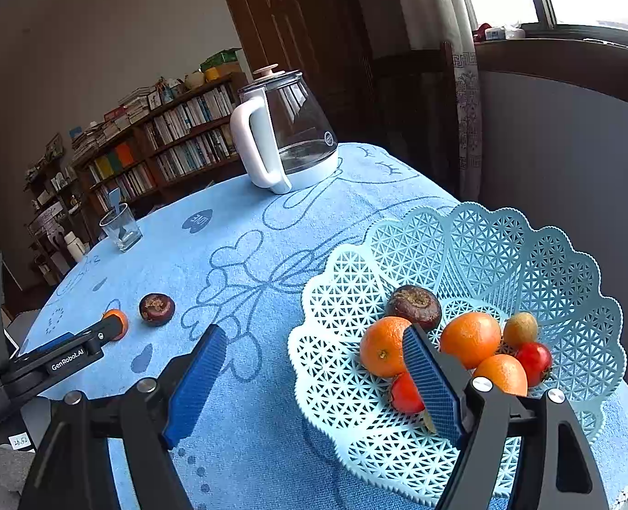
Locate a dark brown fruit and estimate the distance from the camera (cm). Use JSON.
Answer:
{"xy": [413, 307], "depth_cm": 18.4}

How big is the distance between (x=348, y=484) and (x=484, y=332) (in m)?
0.120

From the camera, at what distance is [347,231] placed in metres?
0.313

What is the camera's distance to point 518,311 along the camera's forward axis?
0.563 feet

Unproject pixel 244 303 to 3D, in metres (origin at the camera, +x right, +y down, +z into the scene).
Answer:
(-0.069, 0.048, 0.268)

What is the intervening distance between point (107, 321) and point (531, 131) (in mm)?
1000

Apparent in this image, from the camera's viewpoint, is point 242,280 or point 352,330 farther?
point 242,280

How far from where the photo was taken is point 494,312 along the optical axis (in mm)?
183

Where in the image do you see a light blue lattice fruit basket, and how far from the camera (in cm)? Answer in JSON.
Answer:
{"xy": [488, 249], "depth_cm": 20.1}

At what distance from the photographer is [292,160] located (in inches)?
16.52

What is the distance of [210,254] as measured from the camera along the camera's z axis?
0.354 meters

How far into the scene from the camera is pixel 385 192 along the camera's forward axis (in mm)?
356

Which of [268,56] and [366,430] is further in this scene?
[268,56]

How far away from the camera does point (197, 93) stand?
1.450 m

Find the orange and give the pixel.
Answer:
(124, 324)

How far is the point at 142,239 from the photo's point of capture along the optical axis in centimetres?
48.0

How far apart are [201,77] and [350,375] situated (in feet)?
6.001

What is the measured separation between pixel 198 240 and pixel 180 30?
1.896m

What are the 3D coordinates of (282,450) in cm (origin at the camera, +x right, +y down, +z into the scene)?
(-2.0, 12.7, 14.9)

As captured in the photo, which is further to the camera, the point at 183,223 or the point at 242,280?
the point at 183,223
